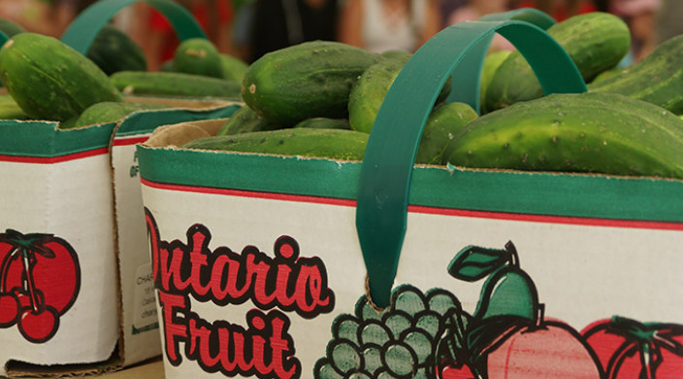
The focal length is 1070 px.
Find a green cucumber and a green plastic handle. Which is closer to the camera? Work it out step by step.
Green cucumber: at (291, 143), depth ≈ 57.7 cm
Green plastic handle: at (412, 120), depth ≈ 50.8 cm
Comparison: 50.8 < 57.7
Answer: green plastic handle
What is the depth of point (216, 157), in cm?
55.3
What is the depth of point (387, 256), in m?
0.519
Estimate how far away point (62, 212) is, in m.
0.630
